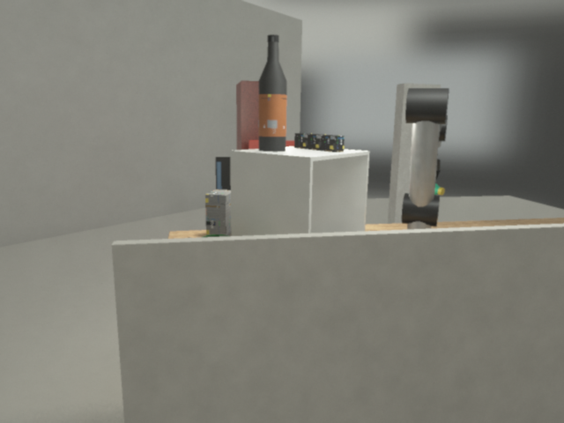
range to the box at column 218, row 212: 1.339 m
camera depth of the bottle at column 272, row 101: 1.127 m
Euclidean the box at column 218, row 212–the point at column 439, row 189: 0.896 m
